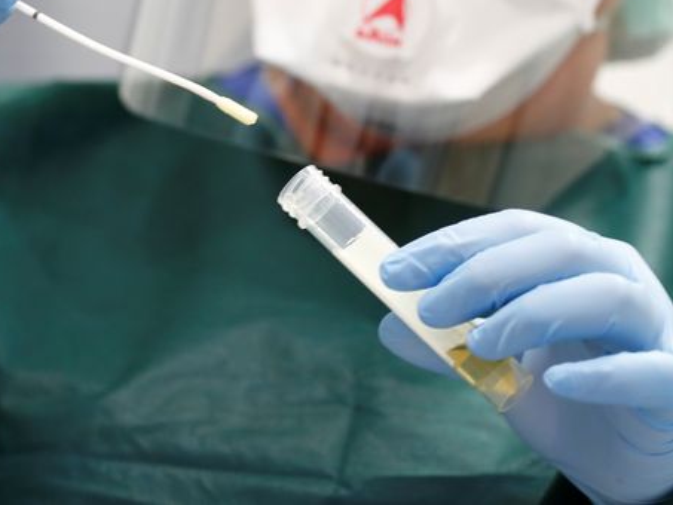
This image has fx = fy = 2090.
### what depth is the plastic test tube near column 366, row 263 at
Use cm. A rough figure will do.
64 cm, roughly.

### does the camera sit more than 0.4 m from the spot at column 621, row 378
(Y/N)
Y

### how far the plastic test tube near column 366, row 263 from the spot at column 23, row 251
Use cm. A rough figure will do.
About 23 cm.

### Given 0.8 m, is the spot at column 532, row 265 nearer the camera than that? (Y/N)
Y

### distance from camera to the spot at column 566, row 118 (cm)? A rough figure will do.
Maybe 81 cm.

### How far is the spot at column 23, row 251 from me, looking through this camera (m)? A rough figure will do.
Around 0.84 m.

